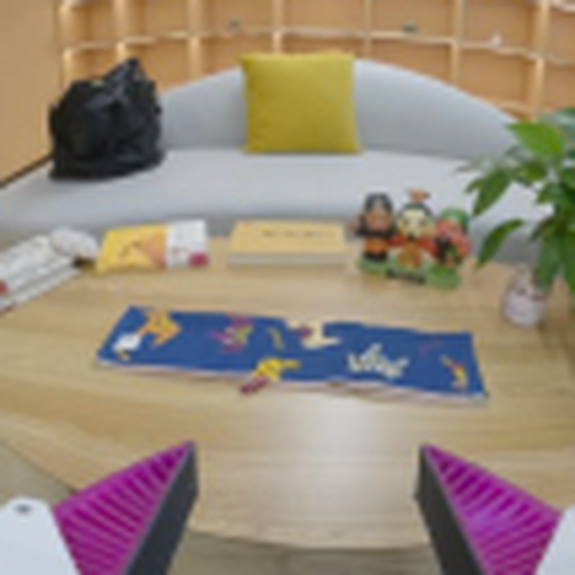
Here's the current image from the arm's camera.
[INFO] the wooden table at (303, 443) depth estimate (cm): 47.5
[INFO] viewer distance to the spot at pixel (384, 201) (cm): 75.6
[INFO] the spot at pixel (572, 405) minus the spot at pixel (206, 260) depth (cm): -30.2
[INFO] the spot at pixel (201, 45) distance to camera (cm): 279.7
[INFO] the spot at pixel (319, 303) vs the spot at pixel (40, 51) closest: spot at pixel (319, 303)
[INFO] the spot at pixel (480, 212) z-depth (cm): 59.5
